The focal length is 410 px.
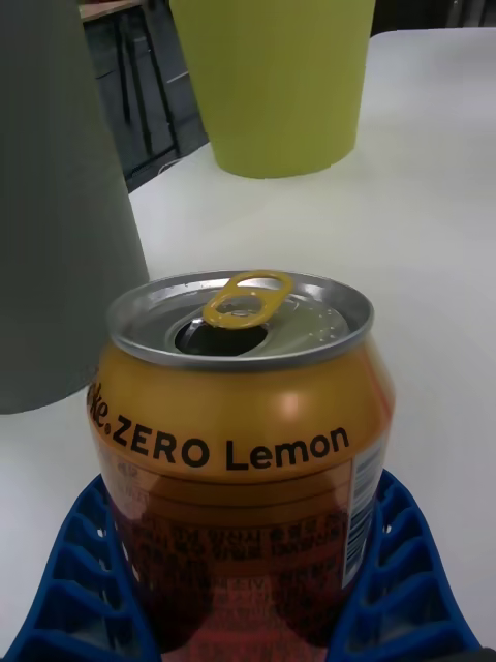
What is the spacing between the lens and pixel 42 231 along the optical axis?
0.191 meters

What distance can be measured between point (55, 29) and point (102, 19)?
2.459 metres

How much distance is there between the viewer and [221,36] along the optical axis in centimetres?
32.2

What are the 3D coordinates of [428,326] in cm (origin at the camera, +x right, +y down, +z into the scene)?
(11.1, -0.4, 24.6)

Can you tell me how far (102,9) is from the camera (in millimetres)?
1904

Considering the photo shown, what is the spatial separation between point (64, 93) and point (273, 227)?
20.1 centimetres

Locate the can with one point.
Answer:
(239, 445)

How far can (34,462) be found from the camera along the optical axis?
216mm

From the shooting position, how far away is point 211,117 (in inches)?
15.63

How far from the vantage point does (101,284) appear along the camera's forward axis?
230mm

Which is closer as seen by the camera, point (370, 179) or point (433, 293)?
point (433, 293)

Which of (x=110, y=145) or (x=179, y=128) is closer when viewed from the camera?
(x=110, y=145)

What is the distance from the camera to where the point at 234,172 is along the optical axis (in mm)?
429

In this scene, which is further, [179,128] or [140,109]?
[179,128]

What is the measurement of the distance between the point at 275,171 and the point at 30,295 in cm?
28.4

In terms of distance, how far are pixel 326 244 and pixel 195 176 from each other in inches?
7.81

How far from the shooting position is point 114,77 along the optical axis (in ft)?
7.685

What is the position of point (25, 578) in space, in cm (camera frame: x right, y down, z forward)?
(-9.6, 10.7, 17.5)
